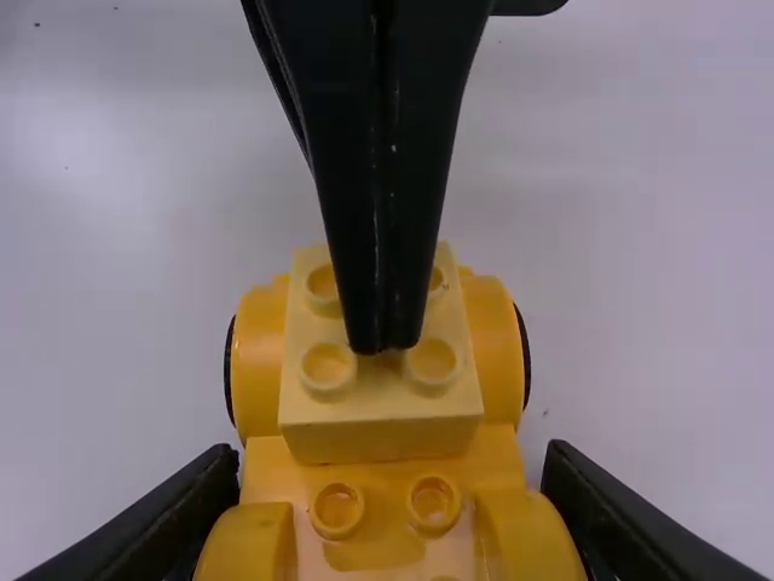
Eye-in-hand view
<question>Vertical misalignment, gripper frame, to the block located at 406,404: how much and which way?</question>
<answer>Go 1.0 in up.</answer>
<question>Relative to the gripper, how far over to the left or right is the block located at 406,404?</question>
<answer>Best guess: 0.1 in right.</answer>
